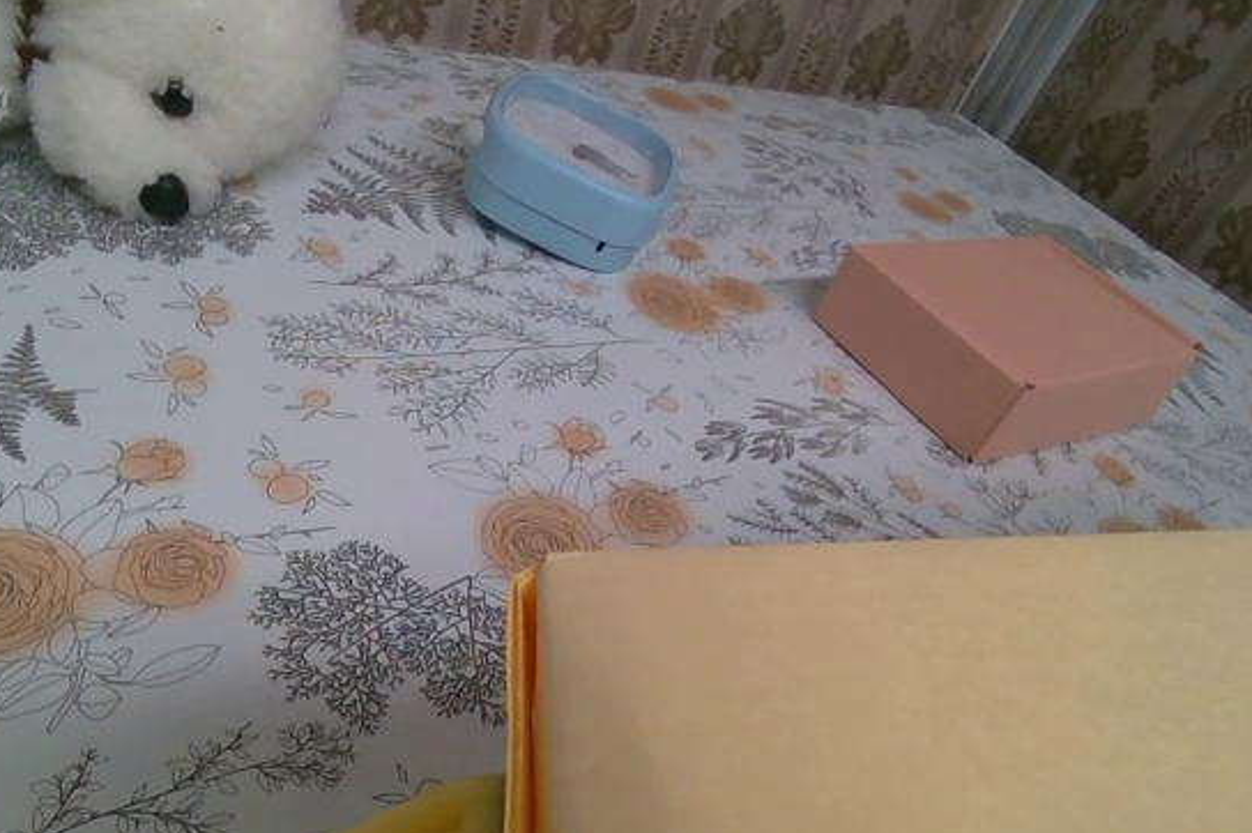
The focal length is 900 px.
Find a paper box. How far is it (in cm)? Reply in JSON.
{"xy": [976, 744], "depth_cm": 6.3}
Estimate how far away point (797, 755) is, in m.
0.062
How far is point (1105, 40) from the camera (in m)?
0.735
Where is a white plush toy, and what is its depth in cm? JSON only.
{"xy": [169, 70], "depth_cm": 30.3}
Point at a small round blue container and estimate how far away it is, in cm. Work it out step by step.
Pixel: (553, 199)
Opposite edges: (484, 128), (663, 218)
Apparent span = sqrt((663 - 484)**2 + (218 - 128)**2) = 200 px
Physical span ~ 8.5 cm
Distance = focal length * physical span / apparent span = 900 * 8.5 / 200 = 38.2 cm
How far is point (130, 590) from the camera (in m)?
0.225
